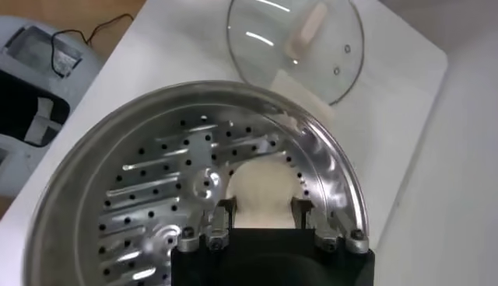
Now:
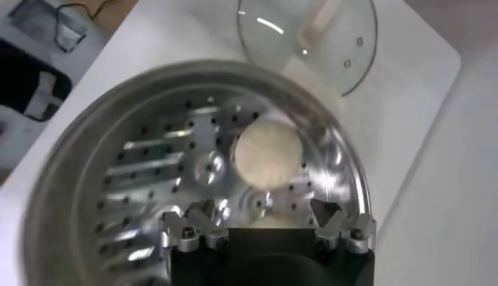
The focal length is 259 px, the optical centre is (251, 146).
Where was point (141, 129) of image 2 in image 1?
[138, 150]
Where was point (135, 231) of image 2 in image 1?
[137, 252]
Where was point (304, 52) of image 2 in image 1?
[294, 62]
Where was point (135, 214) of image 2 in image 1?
[136, 235]
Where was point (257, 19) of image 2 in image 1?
[246, 32]
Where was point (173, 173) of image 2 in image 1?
[172, 192]
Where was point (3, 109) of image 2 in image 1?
[3, 137]
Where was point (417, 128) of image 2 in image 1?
[411, 129]
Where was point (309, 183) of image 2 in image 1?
[306, 191]
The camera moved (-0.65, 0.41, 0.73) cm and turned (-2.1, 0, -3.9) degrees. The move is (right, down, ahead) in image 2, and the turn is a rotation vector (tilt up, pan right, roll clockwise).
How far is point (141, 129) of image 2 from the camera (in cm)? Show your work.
Same point in image 1: (138, 150)
Lens distortion: small
With the camera's turn undone = (138, 150) rotated by (2.1, 0, 3.9) degrees = (138, 133)
Parallax in y = 133 − 129 = 4 px, too small to triangulate
Depth by eye ≈ 27.4 cm
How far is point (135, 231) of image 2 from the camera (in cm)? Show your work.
Same point in image 1: (137, 252)
Lens distortion: small
With the camera's turn undone = (137, 252) rotated by (2.1, 0, 3.9) degrees = (132, 233)
Parallax in x = 132 − 135 = -3 px, too small to triangulate
Depth by eye ≈ 26.9 cm
